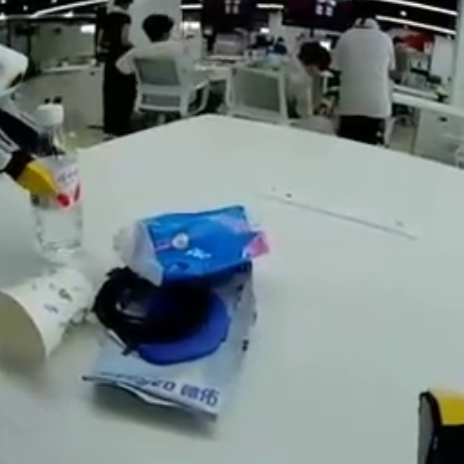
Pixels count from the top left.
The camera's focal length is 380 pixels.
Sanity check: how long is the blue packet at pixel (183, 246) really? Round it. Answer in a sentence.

The true length of the blue packet at pixel (183, 246), not its pixel size, is 15 cm.

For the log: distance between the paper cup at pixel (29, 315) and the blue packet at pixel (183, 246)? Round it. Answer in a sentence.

The paper cup at pixel (29, 315) and the blue packet at pixel (183, 246) sit about 15 cm from each other.

